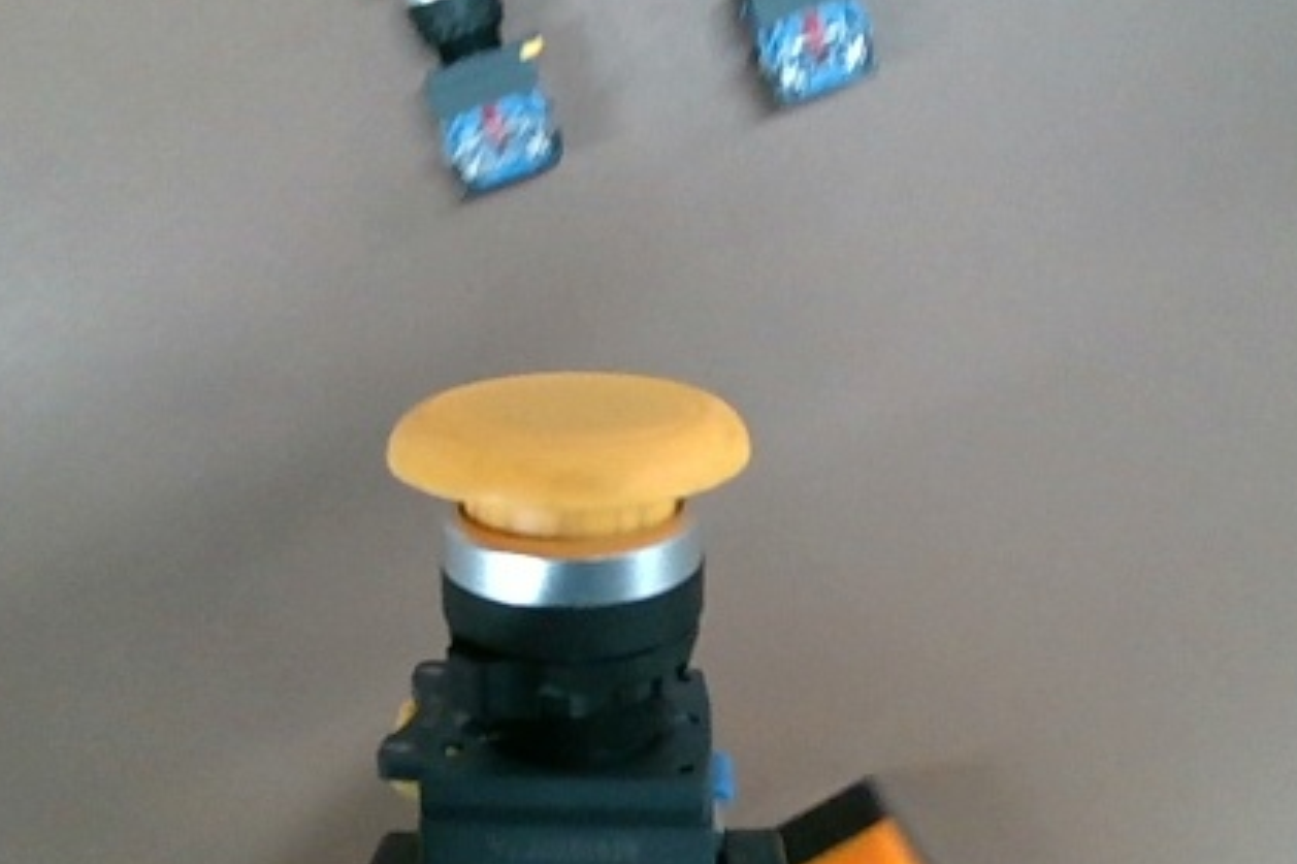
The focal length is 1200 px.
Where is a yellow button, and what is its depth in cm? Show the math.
Pixel: (577, 453)
Opposite edges: (388, 455), (747, 455)
Apparent size = 747 - 388 = 359 px
Actual size ≈ 4.2 cm
Depth = focal length · actual size / apparent size = 1200 · 4.2 / 359 = 14.0 cm
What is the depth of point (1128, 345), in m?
0.432
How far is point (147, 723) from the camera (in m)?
0.476
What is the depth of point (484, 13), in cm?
37.4
